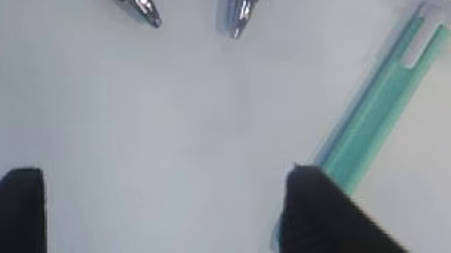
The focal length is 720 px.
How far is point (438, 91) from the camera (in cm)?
32.1
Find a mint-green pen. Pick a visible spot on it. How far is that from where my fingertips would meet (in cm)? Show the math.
Where the fingertips would meet: pixel (166, 218), depth: about 12.0 cm
Mint-green pen: pixel (355, 144), depth: about 29.5 cm
Ahead = object depth - fingertip depth = 29.5 - 12.0 = 17.5 cm
Right of the fingertips: about 8.0 cm
Down from the fingertips: about 1.6 cm
Straight-line distance = sqrt(ahead^2 + right^2 + down^2) = sqrt(17.5^2 + 8.0^2 + 1.6^2) = 19.3 cm
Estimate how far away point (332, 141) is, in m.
0.30
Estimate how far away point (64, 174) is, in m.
0.26
